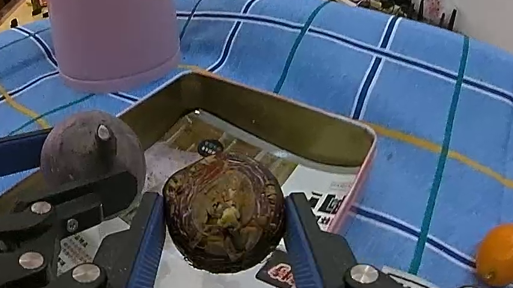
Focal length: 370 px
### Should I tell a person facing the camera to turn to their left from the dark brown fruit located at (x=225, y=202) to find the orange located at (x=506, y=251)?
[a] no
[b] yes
b

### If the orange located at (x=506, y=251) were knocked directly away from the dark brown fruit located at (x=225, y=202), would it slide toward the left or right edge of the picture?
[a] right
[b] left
a

